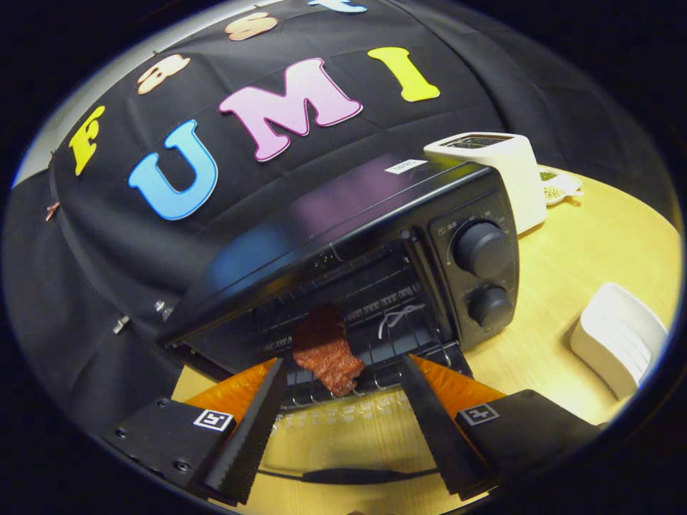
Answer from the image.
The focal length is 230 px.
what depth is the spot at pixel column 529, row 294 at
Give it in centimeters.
Approx. 20.7 cm

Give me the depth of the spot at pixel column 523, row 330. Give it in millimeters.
Approx. 178 mm

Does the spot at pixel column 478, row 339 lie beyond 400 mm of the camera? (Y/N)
N

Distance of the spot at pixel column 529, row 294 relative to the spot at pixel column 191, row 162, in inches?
Approx. 33.5 in

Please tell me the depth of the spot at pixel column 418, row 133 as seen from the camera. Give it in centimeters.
Approx. 59.7 cm

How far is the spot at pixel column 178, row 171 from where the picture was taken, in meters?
Approx. 0.549 m

